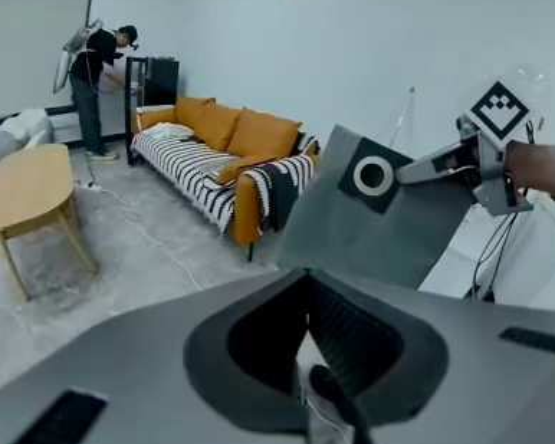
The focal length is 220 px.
The bag located at (406,223) is how far from the point at (210,173) in metres? Leave out the unit.
=> 1.15
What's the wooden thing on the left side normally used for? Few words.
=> Putting things on
How much further from the camera does the point at (209,109) appear to be than the point at (491,78) in metres? Leave out the unit.
=> 1.06
Which is closer: the bag located at (406,223), the point at (190,119)?
=> bag located at (406,223)
What's the depth to the point at (235,107) in metres? Leave out the unit.
=> 1.77
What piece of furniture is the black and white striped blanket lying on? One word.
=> Sofa
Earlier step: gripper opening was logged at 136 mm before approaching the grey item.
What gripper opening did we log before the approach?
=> The gripper opening was logged at 136 mm.
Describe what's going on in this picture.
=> A grey item with a dark-rimmed opening fills the foreground while a gripper with a square black-and-white marker is at the right, and behind them a person in a black shirt stands in a room with an orange sofa and a wooden table.
